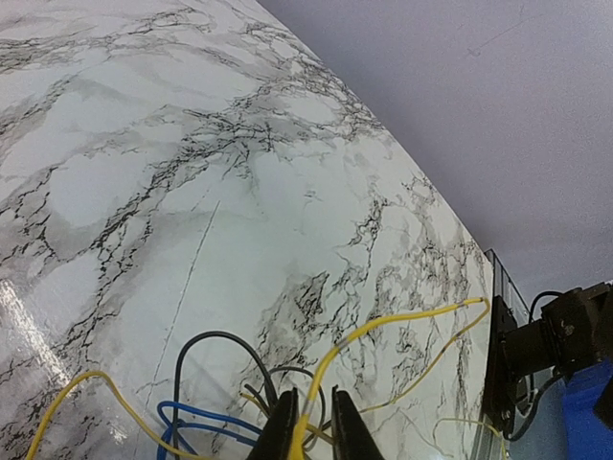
| 3D dist the surface at (535, 202) to the surface at (311, 152) (cm) | 38.9 |
| z offset the surface at (435, 287) from the surface at (362, 318) (cm) | 8.5 |
| viewer distance to the surface at (122, 123) (cm) | 17.1 |
| the surface at (535, 202) depth value (cm) | 43.2 |
| line length the surface at (54, 377) to the surface at (362, 318) (cm) | 18.8 |
| the surface at (577, 105) vs the surface at (54, 377) farther | surface at (577, 105) |
| the surface at (311, 152) z distance from camera (cm) | 28.3 |
